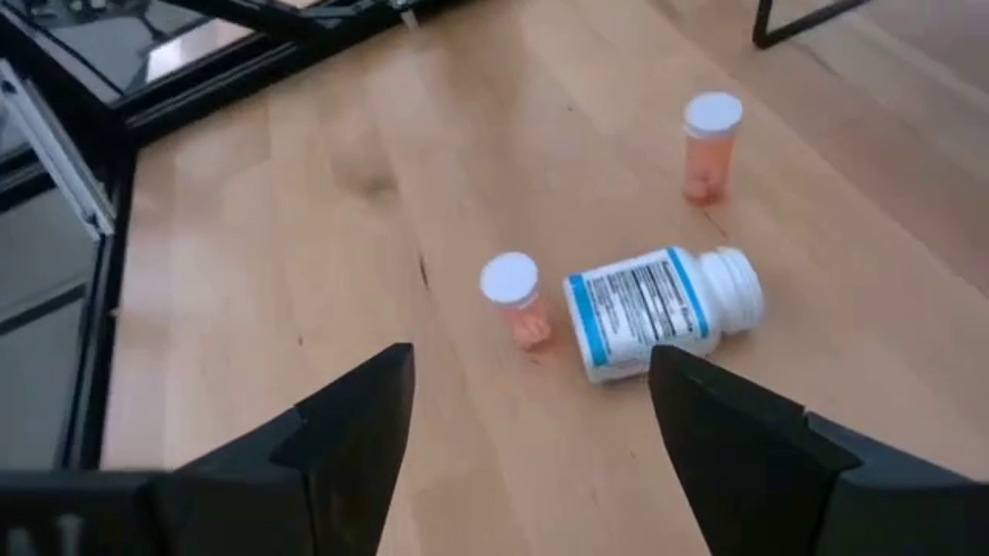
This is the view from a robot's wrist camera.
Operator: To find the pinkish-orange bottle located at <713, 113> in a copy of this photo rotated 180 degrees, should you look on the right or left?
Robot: left
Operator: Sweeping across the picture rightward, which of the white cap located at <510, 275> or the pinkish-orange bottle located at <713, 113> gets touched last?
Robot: the pinkish-orange bottle
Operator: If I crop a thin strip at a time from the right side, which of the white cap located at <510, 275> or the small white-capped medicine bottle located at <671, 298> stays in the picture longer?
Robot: the white cap
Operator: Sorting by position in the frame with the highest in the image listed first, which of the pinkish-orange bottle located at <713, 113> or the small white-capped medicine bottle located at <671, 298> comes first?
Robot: the pinkish-orange bottle
